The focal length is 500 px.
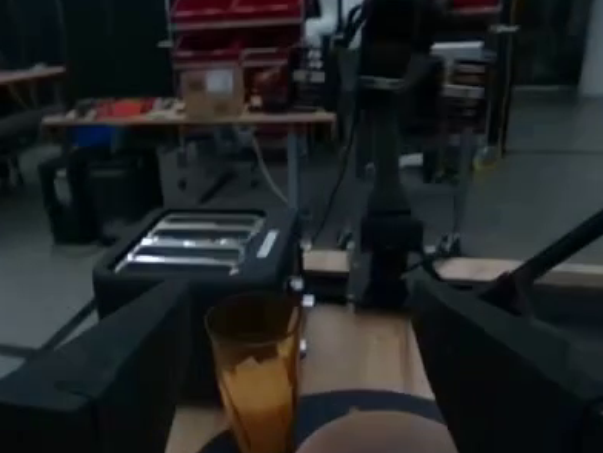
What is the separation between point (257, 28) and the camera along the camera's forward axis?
402.6 cm

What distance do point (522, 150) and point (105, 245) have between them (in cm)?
360.6

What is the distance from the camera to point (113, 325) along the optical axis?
7.8cm

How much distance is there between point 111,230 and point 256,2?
2259mm

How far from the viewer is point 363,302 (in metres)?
0.749

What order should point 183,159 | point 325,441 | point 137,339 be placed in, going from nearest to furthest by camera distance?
point 137,339
point 325,441
point 183,159

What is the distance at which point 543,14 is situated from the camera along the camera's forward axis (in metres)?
5.047

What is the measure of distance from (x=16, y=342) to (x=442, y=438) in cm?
223.9

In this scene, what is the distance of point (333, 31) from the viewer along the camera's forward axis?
2.459 m

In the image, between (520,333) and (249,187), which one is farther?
(249,187)

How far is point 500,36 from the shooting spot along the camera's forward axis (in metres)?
3.955

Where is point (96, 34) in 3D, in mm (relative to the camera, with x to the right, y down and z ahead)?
(-1795, -1674, 4191)

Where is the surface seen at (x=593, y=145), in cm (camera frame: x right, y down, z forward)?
(246.1, -68.6, 436.2)

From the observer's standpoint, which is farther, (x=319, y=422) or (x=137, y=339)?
(x=319, y=422)

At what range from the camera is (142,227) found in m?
0.657

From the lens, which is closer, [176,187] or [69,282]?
[69,282]

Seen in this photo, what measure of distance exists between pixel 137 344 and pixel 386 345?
0.635m

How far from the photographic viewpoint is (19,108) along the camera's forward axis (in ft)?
11.947

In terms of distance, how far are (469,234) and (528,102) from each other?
333.7 centimetres

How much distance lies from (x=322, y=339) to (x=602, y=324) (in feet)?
1.217

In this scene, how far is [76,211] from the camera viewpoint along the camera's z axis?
9.799 ft

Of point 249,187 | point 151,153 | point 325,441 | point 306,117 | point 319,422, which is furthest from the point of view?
point 249,187

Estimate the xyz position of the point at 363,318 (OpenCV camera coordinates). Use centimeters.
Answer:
(8.9, 13.3, 73.5)
